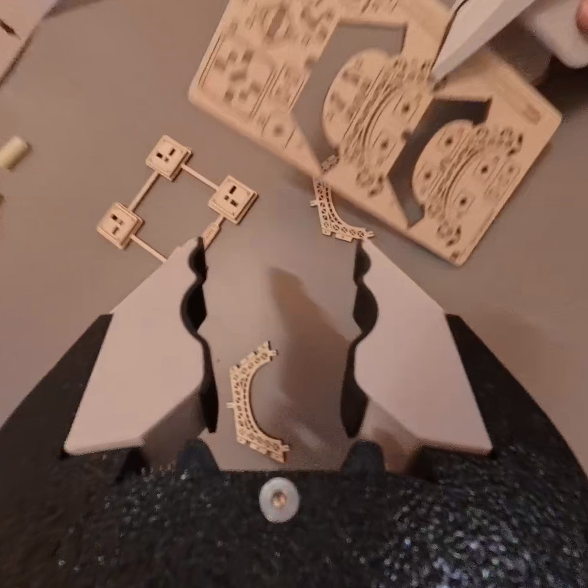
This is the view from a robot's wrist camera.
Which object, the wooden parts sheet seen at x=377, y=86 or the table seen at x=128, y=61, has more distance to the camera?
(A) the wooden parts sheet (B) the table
B
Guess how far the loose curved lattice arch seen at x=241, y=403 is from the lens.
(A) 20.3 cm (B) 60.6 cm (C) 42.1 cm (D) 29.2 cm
A
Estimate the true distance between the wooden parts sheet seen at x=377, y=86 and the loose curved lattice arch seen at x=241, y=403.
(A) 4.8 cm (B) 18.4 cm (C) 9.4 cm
B
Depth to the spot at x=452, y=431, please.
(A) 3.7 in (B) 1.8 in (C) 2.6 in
C
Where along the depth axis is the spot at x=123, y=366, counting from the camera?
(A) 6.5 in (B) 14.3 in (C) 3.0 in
C
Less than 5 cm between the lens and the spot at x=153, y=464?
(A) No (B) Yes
A
